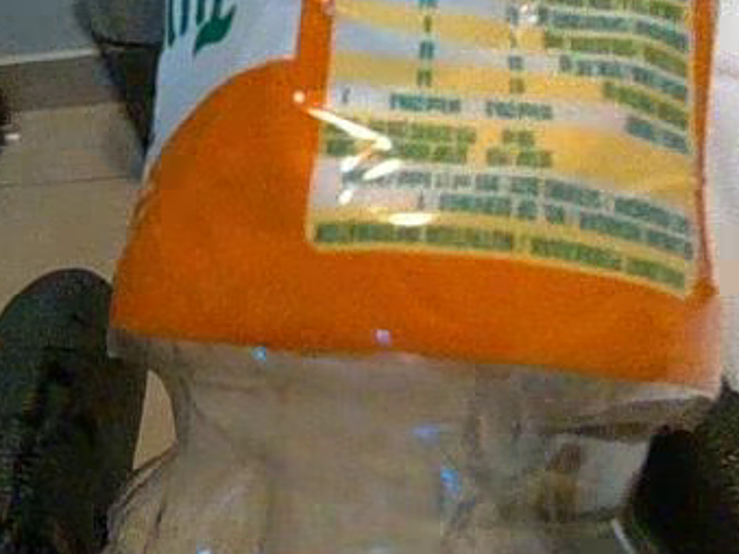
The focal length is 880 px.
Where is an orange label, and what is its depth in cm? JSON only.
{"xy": [432, 127], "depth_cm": 6.0}
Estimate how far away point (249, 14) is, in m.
0.065
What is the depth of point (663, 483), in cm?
7.1
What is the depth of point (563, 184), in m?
0.060
